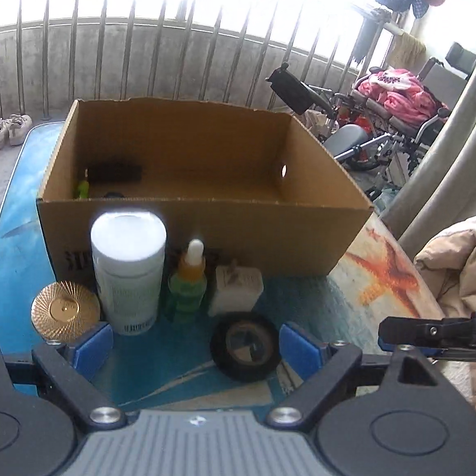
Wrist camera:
> To have a horizontal scan of the image reach the gold ribbed lid only after the white plug adapter, should it begin at the right or left edge?
right
> Which half, top or bottom, does the gold ribbed lid occupy after the frame is given a three-quarter turn clockwise?
bottom
> For the tall white canister to be kept by the crop, which half of the frame should be trimmed off, left or right?
right
> A card covers exactly one half of the image, right or left. Which half must it be if the tall white canister is showing?
right
